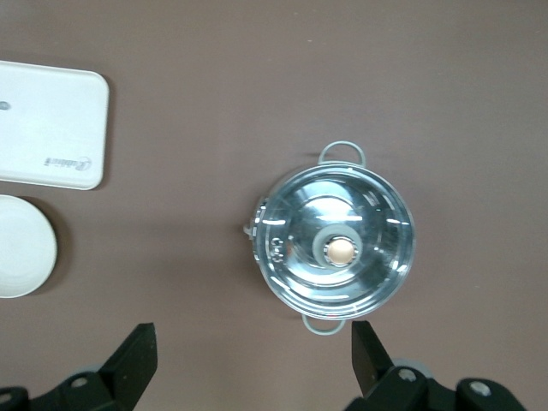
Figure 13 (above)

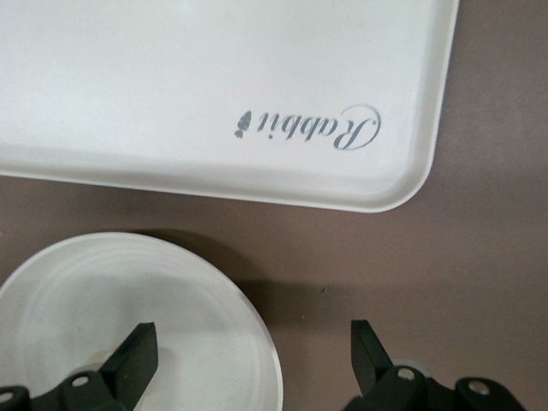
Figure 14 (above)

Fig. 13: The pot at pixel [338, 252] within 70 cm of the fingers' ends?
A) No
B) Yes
B

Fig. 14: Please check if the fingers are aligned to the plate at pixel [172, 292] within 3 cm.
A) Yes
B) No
B

